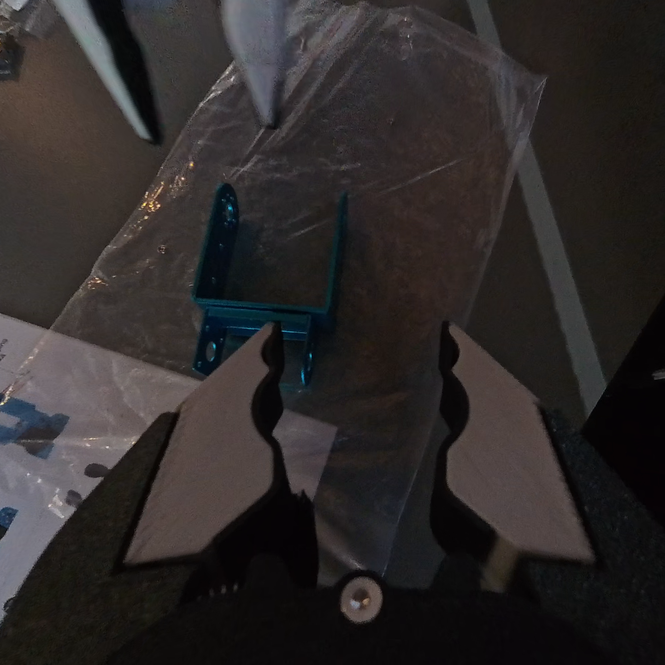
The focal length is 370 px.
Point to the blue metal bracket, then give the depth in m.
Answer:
(264, 308), 0.148 m

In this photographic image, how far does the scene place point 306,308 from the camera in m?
0.147

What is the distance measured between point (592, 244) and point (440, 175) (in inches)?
3.31

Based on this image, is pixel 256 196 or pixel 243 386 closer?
pixel 243 386

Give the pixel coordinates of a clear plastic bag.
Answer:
(403,185)

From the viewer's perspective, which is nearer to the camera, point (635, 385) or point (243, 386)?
point (243, 386)

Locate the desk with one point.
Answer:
(20, 203)

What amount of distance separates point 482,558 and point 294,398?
11.0cm

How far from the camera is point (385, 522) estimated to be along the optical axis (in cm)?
14.2

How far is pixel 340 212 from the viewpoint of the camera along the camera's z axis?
0.554 feet

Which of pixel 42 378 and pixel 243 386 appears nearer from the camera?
pixel 243 386

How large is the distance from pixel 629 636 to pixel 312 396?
128 mm

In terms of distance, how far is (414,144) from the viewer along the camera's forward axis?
0.674 feet

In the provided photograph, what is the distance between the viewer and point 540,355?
0.523ft

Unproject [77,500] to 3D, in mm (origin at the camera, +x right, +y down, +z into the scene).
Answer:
(-102, 68, 156)

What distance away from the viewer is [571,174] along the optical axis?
0.625 ft

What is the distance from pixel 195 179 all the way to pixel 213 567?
19.5 cm

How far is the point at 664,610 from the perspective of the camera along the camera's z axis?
47mm

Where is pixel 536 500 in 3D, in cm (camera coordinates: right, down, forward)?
(3.8, 3.1, 6.4)

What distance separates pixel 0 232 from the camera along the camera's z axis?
0.206 metres
